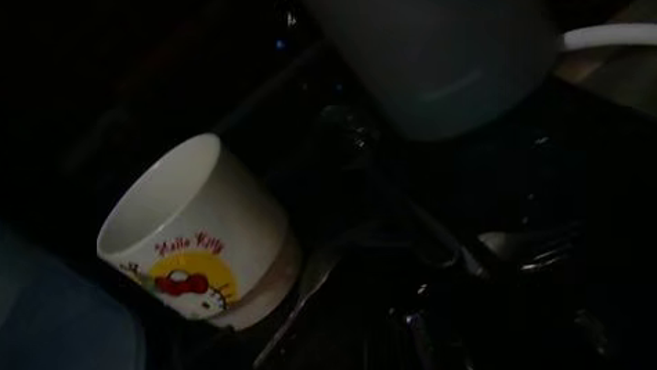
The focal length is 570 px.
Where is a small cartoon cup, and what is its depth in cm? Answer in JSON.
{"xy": [190, 236], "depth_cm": 27.1}
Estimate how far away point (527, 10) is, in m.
0.29
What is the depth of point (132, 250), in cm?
27.0
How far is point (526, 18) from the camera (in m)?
0.29
